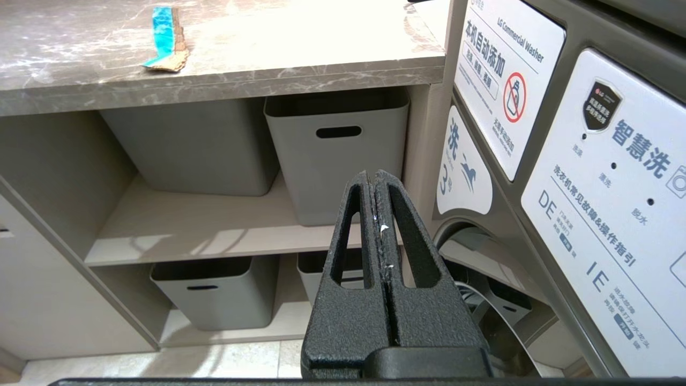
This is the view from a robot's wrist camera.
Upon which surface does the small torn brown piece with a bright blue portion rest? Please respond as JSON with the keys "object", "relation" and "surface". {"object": "torn brown and blue piece", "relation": "on", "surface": "marble-patterned countertop"}
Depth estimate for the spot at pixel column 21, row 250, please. 69.7 cm
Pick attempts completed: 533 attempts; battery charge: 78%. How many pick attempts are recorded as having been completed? A total of 533 pick attempts are recorded as completed.
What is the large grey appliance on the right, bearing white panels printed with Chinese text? It is an LG commercial washer.
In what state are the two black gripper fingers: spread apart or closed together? Closed together
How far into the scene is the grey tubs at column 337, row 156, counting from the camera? 64.0 cm
